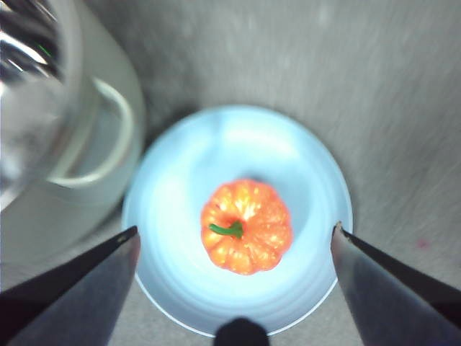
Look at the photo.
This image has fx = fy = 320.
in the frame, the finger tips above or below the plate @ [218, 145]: Below
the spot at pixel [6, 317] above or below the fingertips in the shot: Below
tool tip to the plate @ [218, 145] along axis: 194mm
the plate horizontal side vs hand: Left
